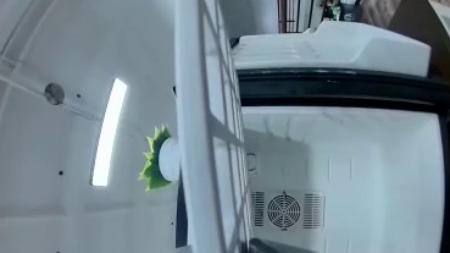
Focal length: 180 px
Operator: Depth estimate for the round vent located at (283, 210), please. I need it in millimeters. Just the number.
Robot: 439
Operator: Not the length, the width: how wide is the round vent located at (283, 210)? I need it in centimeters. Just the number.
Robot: 8.2
